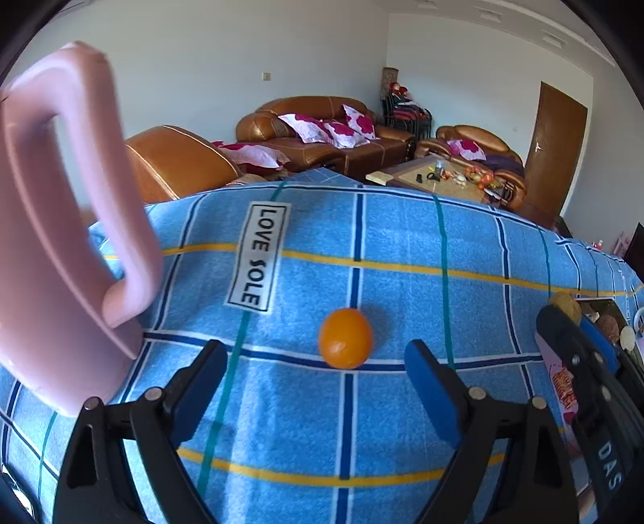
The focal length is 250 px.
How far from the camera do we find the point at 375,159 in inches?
86.69

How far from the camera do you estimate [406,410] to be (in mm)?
135

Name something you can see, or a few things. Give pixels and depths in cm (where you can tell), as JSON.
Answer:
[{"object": "tall pink kettle", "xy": [48, 282]}, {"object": "blue checked cloth", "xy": [403, 242], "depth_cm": 20.2}, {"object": "orange", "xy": [345, 339], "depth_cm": 14.5}]

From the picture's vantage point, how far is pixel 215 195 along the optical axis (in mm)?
224

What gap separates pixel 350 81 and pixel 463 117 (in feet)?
6.098

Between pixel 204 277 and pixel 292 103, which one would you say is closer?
pixel 204 277

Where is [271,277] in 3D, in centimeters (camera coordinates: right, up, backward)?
(-3.4, -0.1, -19.0)

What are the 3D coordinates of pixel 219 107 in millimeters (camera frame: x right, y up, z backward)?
(-856, 1506, -1718)

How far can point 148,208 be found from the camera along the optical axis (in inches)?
9.56

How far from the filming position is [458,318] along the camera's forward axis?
0.180 metres

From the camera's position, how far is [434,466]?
0.104 metres

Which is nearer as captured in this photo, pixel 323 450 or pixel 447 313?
pixel 323 450

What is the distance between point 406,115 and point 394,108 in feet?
0.817

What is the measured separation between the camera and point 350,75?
8.472 ft

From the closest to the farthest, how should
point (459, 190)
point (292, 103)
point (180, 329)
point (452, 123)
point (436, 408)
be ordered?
point (436, 408)
point (180, 329)
point (459, 190)
point (292, 103)
point (452, 123)

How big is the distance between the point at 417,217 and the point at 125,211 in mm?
223

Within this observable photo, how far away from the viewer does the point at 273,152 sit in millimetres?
1210
